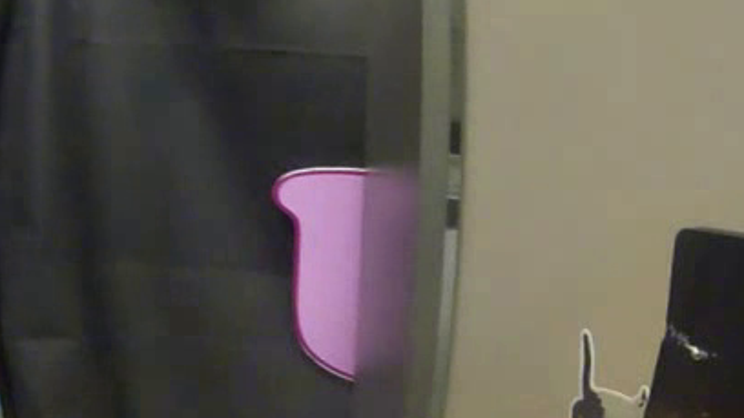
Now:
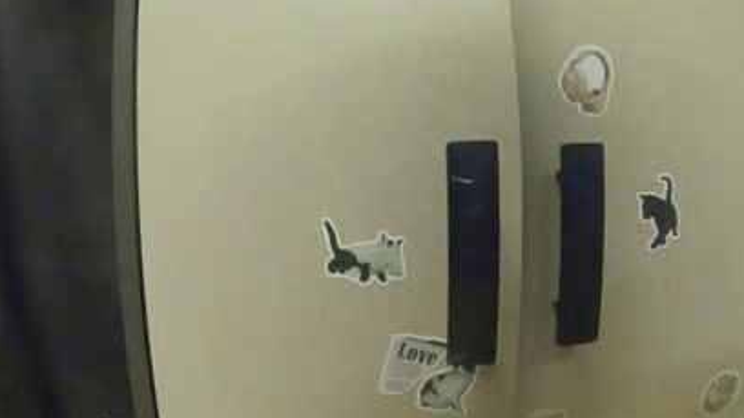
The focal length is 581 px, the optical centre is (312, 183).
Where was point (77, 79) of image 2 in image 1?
[194, 62]
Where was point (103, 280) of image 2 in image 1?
[208, 300]
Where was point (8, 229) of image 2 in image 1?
[92, 236]
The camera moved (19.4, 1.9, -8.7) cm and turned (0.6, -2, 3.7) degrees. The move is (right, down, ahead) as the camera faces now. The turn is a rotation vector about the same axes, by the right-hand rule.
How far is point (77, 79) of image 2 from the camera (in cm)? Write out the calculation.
Match in image 1: (194, 62)
Lens distortion: too large to triangulate
Estimated depth ≈ 71.9 cm
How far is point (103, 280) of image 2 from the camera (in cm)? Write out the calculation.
Match in image 1: (208, 300)
Lens distortion: too large to triangulate
Estimated depth ≈ 73.5 cm
